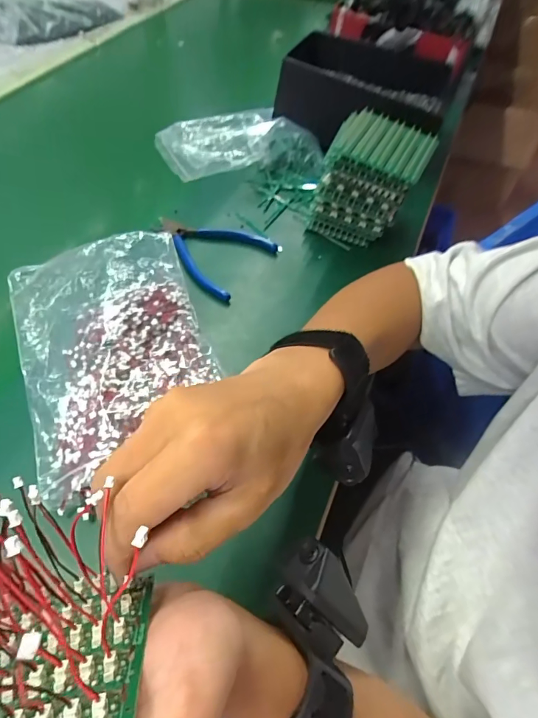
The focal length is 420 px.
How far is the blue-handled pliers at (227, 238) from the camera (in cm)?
48.5
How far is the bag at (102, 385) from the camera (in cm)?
38.0
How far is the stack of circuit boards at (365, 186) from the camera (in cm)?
47.8
